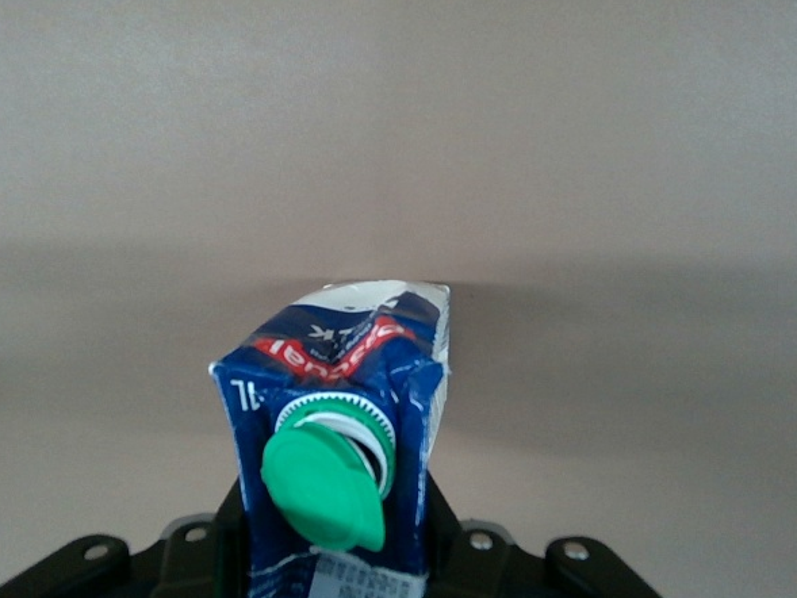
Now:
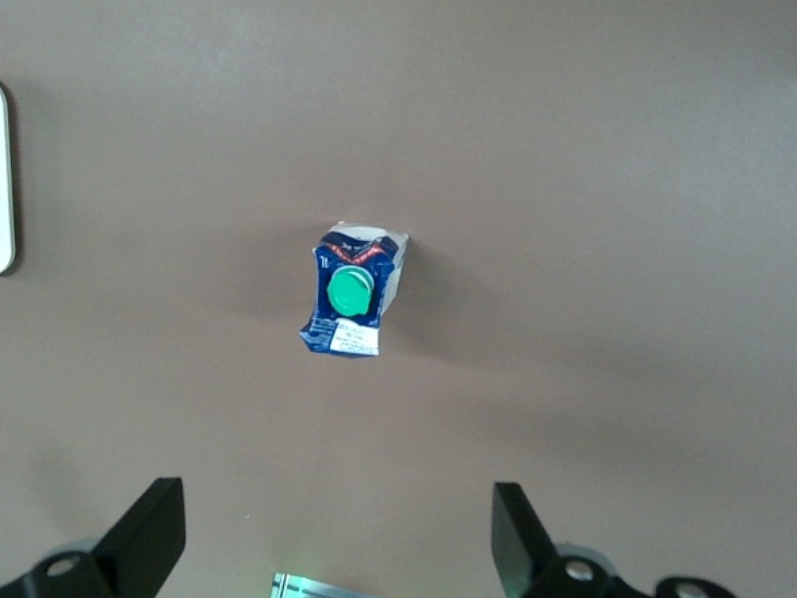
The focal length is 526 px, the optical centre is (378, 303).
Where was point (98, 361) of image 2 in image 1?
[1, 563]
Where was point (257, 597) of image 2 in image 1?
out of view
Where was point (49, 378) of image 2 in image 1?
out of view
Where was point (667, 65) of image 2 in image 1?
out of view
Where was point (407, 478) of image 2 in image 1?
out of view
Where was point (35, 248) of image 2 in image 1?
out of view
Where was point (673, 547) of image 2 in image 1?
out of view
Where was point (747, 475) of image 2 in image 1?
out of view
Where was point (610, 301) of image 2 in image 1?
out of view
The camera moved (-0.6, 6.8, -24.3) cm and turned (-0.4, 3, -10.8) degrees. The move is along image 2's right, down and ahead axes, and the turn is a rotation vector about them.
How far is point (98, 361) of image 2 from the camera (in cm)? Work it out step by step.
Same point in image 1: (1, 563)
Lens distortion: small
Corrected for the turn = (1, 563) rotated by (0.4, -3, 10.8) degrees = (-85, 489)
Shift in x = -85 - 98 = -183 px
Pixels from centre = -85 - 378 = -463 px
Depth = (focal length · move right - pixels from centre · move ahead) / shift = (526 · (-0.6) - (-463) · (-24.3)) / (-183) = (-315.6 - 11250.9) / (-183) = -11566.5 / (-183) = 63.2 cm
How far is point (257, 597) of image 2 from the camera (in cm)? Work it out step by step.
Same point in image 1: out of view, so can't triangulate
Depth ≈ 70.2 cm
